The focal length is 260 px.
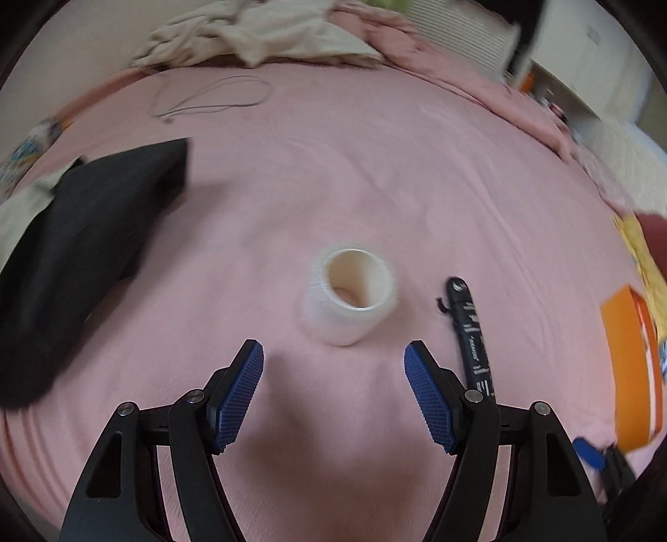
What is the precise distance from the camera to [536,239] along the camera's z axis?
25.3 centimetres

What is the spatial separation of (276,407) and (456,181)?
30.2 centimetres

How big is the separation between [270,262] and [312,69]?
583 mm

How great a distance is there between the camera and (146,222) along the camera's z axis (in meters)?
0.140

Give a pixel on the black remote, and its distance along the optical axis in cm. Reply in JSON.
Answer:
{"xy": [468, 329], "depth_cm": 15.3}

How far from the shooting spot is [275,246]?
0.171 metres

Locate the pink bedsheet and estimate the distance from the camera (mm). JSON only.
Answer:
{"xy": [375, 175], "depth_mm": 239}

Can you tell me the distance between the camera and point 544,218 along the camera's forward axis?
0.959 ft

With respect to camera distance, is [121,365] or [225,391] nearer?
[225,391]

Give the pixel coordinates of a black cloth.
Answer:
[84,233]

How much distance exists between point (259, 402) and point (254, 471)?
3.8cm

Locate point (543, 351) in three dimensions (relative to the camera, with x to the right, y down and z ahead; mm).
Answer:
(190, 64, 164)

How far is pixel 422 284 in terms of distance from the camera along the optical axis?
17.7 centimetres

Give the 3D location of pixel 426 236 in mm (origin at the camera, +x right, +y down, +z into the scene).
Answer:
(81, -36, 205)

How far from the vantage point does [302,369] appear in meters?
0.132

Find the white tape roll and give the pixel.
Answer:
[350, 296]

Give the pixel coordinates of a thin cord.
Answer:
[212,96]

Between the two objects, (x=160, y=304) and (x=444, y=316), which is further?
(x=444, y=316)

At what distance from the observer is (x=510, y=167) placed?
1.193ft

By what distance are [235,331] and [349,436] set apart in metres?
0.085

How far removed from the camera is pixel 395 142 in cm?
29.5

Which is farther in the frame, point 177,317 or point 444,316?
point 444,316
